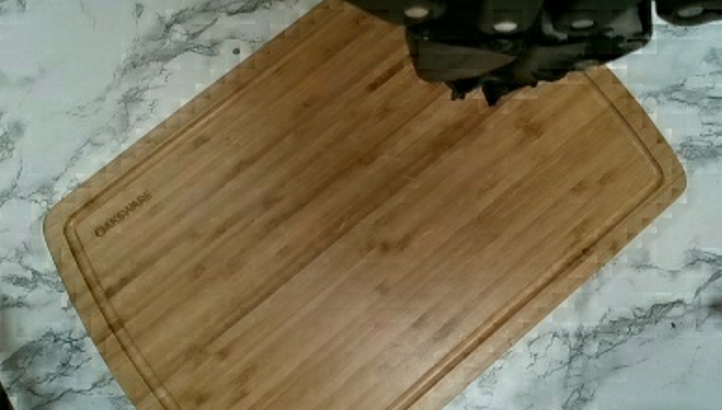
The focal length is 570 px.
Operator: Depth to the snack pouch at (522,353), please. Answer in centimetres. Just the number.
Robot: Not found
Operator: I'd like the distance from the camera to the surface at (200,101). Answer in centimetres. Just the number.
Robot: 45.4
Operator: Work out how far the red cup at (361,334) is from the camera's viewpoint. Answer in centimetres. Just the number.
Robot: Red cup not visible
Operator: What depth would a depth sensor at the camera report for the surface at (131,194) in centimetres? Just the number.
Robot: 44.1
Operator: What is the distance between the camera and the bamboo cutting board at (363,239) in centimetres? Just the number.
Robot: 41.9
